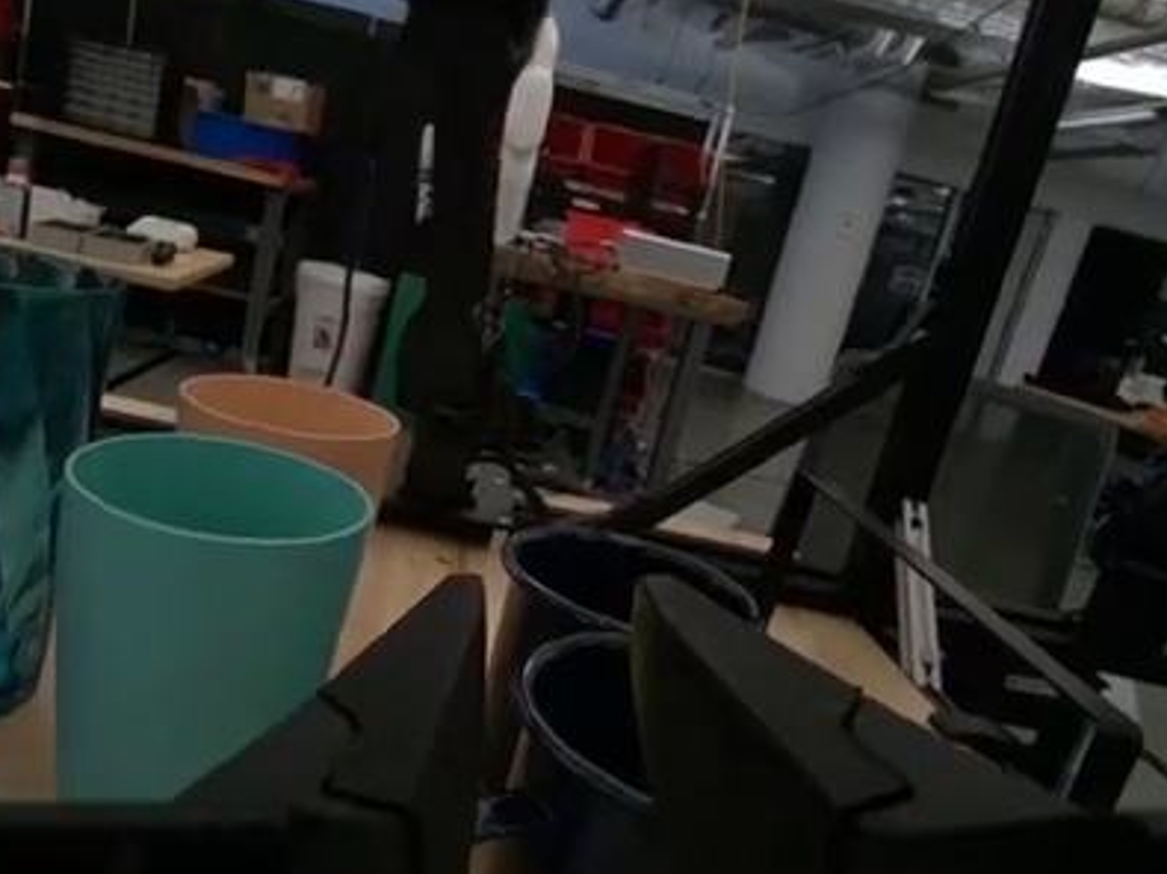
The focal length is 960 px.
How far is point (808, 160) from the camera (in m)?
5.104
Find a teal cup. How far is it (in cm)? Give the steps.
Location: (158, 586)
Endpoints: (57, 617), (344, 617)
Size in pixels = 344 - 57 = 287 px
Physical size ≈ 6.9 cm
Distance from the camera = focal length * physical size / size in pixels = 960 * 6.9 / 287 = 23.1 cm
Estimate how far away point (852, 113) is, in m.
5.027
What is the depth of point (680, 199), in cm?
362.4
